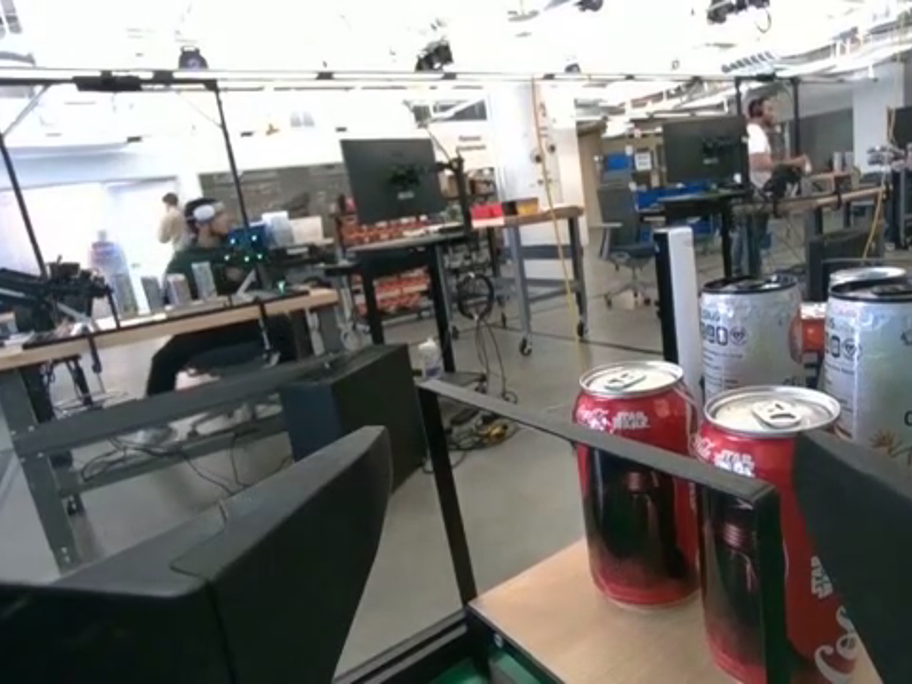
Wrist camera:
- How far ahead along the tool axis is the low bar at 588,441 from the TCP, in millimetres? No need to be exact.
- 103 millimeters
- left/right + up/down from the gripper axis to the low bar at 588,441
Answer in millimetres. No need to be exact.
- 8 millimeters to the right and 53 millimeters down
